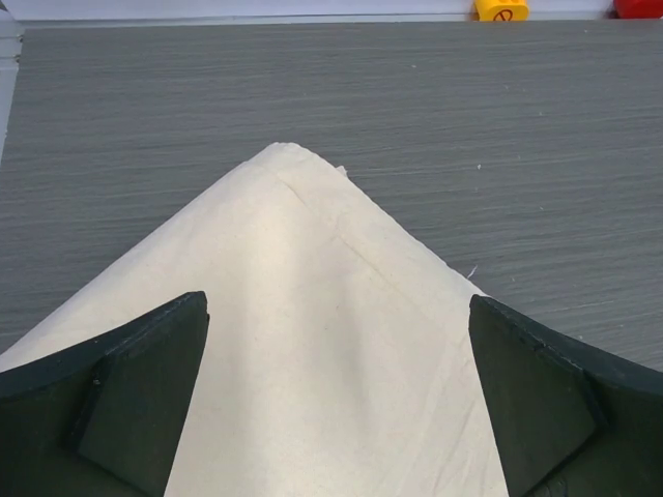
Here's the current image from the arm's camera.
<question>What distance is pixel 33,259 from the camera at? Report lengths in cm. Answer in a sentence.</question>
<answer>Pixel 33,259 sits about 39.0 cm away.</answer>
<question>What distance is pixel 361,222 from the camera at? Report lengths in cm. Answer in a sentence.</question>
<answer>Pixel 361,222 sits about 33.6 cm away.</answer>
<question>What distance is pixel 538,165 from the camera at? Report lengths in cm. Answer in a sentence.</question>
<answer>Pixel 538,165 sits about 46.8 cm away.</answer>
